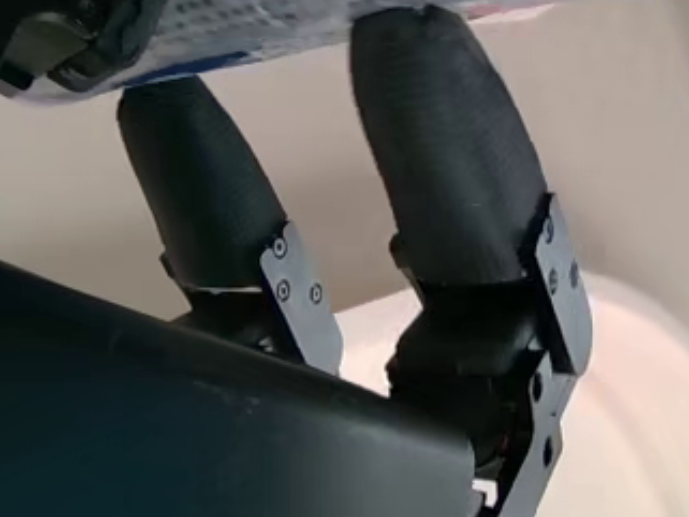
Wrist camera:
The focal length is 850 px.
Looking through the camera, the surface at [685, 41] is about 55.0 inches away.
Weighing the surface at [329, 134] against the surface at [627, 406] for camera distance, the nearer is the surface at [329, 134].
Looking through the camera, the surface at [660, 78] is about 52.4 inches away.
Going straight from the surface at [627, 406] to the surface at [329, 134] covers 24.4 inches.
